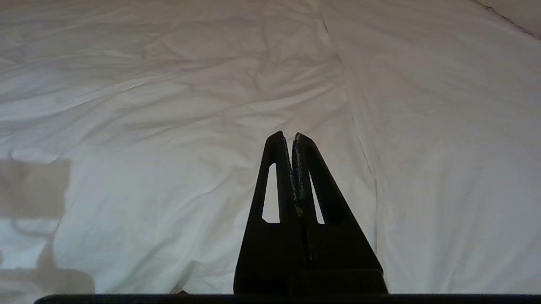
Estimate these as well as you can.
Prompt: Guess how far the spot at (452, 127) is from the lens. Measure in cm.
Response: 37.5 cm

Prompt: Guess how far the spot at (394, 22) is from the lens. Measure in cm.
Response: 60.5 cm

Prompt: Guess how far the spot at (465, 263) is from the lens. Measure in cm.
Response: 29.4 cm

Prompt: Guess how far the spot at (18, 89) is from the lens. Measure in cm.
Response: 50.8 cm

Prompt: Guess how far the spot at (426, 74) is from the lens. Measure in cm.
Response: 44.7 cm

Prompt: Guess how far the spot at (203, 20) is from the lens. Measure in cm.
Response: 81.1 cm

